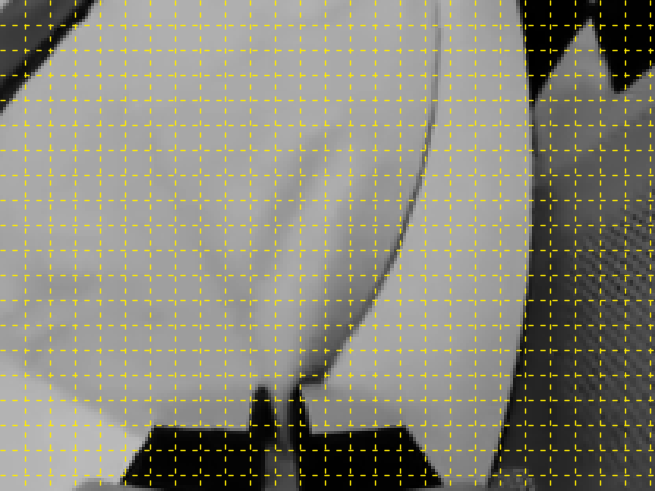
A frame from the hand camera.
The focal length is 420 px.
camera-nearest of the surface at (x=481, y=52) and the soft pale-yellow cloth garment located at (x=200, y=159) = the soft pale-yellow cloth garment located at (x=200, y=159)
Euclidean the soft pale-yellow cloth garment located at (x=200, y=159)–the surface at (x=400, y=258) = 9.0cm
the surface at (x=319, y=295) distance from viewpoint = 14.1cm
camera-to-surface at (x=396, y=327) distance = 14.1cm
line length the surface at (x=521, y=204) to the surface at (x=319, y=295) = 9.6cm
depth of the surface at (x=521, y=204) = 16.7cm
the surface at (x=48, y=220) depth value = 14.7cm
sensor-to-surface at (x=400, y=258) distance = 15.3cm
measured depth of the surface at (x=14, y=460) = 10.3cm
